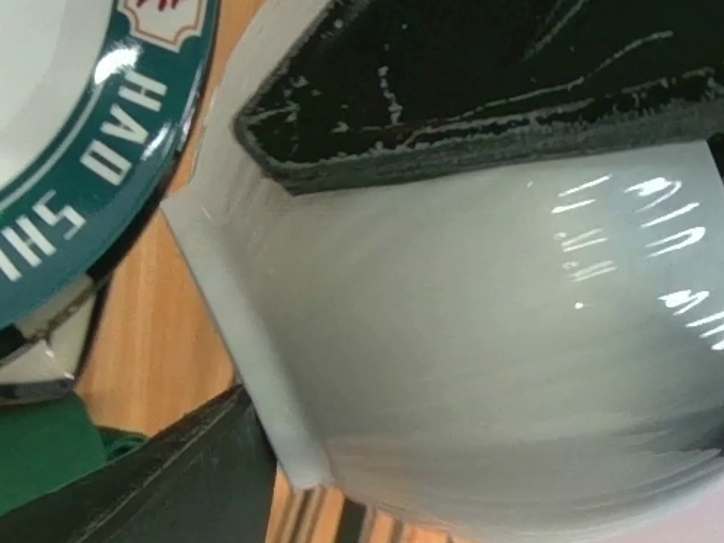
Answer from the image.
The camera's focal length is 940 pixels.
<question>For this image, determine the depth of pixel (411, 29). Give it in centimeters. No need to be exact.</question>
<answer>About 12 centimeters from the camera.</answer>
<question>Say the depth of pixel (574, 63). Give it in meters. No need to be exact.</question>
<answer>I'd say 0.11 meters.</answer>
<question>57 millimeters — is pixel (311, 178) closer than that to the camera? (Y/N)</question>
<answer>N</answer>
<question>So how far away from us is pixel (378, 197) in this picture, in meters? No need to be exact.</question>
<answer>0.13 meters or so.</answer>
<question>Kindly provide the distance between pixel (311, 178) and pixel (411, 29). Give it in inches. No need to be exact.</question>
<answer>That's roughly 1 inch.</answer>
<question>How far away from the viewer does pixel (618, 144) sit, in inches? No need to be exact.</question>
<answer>The depth is 4 inches.</answer>
